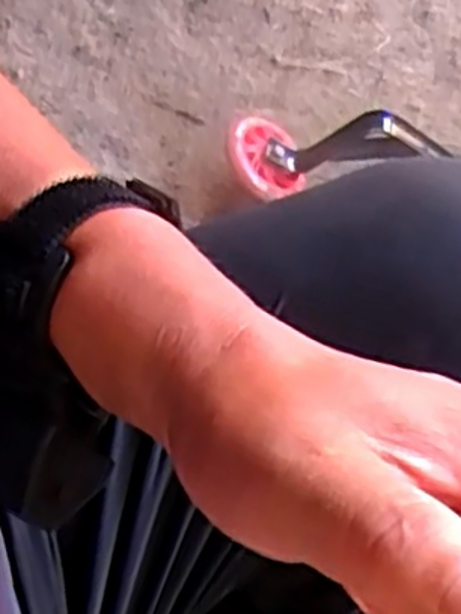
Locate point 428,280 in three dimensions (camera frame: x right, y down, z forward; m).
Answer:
(0.108, -0.014, 0.485)

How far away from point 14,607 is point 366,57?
0.956 metres

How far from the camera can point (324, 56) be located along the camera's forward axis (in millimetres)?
1143

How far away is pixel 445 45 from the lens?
3.713 ft

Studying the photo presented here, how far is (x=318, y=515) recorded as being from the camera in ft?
0.617

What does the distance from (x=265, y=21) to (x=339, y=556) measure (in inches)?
41.95

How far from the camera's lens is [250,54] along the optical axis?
3.706ft

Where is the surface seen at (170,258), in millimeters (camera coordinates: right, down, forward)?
(-18, -15, 272)

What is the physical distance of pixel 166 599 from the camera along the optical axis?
1.216 feet

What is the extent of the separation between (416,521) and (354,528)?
13 mm

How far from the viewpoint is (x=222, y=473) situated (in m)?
0.217

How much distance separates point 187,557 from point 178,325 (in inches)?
5.75

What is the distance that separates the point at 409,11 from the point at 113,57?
1.292 ft

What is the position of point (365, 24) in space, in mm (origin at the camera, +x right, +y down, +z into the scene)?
(174, -364, 1151)

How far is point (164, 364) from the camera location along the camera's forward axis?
9.81 inches

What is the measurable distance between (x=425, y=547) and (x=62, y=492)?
0.146m

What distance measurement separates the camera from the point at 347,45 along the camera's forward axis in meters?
1.155

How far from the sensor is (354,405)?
216 mm
